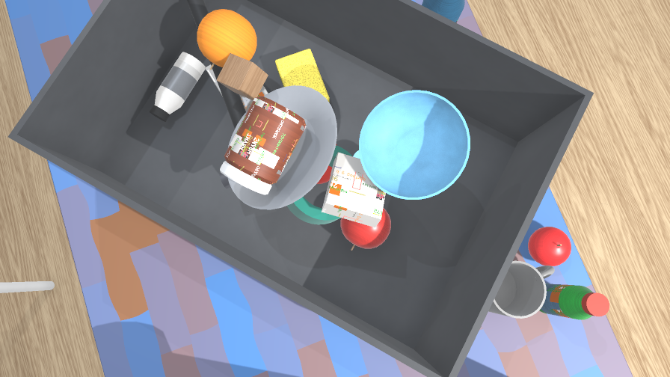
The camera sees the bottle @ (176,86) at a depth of 0.78 metres.
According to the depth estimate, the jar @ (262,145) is 0.58 metres from the camera.
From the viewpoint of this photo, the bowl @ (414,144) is 0.65 metres away.
